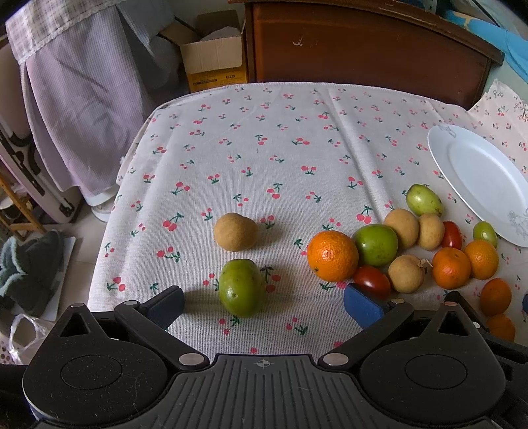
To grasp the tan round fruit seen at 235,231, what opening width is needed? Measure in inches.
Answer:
Approximately 1.2 inches.
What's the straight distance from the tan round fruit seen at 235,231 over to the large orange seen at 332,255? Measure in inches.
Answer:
Approximately 2.5 inches.
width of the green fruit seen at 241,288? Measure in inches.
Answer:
Approximately 1.0 inches.
